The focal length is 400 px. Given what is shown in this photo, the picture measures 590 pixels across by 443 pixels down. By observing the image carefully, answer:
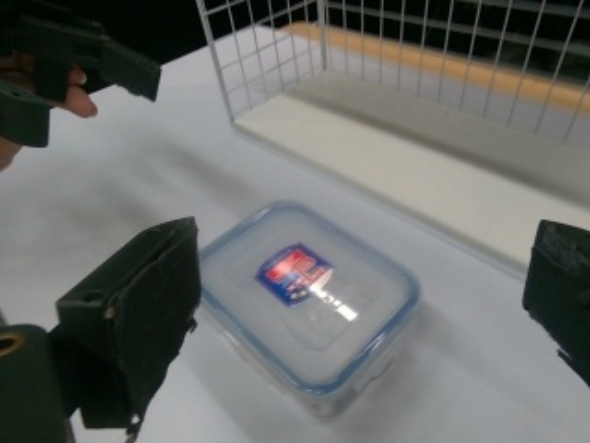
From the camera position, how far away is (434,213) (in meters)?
0.30

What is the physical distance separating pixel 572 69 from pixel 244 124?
0.34 m

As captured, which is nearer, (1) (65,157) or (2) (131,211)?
(2) (131,211)

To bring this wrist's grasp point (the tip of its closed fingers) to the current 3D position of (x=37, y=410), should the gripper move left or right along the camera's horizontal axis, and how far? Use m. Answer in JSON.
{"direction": "left", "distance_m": 0.048}

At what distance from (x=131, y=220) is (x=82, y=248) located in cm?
4.4

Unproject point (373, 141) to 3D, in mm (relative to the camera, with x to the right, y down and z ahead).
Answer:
(75, -77, 380)

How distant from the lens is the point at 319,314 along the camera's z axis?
0.21 meters

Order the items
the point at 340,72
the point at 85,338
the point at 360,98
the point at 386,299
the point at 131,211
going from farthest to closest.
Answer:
the point at 340,72
the point at 360,98
the point at 131,211
the point at 386,299
the point at 85,338

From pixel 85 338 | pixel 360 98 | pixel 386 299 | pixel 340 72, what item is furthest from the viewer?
pixel 340 72

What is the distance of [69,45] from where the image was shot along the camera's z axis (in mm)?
249

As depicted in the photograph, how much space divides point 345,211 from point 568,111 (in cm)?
26.8

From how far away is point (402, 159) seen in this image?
1.162ft

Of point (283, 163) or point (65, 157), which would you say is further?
point (65, 157)

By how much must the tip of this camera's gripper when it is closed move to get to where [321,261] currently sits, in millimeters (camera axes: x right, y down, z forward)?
(-1, 17, 121)

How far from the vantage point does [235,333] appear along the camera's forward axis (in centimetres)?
20.9

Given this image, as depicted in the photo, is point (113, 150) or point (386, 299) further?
point (113, 150)

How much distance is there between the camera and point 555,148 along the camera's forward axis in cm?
33.9

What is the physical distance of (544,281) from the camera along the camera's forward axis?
0.08 meters

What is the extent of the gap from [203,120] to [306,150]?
0.16 metres

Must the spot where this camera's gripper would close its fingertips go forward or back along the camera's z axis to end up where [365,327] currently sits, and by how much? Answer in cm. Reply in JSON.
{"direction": "forward", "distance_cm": 8.9}

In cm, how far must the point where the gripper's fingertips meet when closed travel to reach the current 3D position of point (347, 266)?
12.0

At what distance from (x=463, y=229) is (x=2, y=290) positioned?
1.147ft

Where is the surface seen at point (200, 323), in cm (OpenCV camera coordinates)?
(-6.3, 6.9, 27.4)

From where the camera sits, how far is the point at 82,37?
0.817 ft

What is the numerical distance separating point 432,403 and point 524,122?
29.9 centimetres

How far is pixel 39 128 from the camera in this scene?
18.3 cm

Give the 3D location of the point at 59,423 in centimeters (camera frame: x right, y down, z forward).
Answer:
(-2.8, 2.4, 4.9)
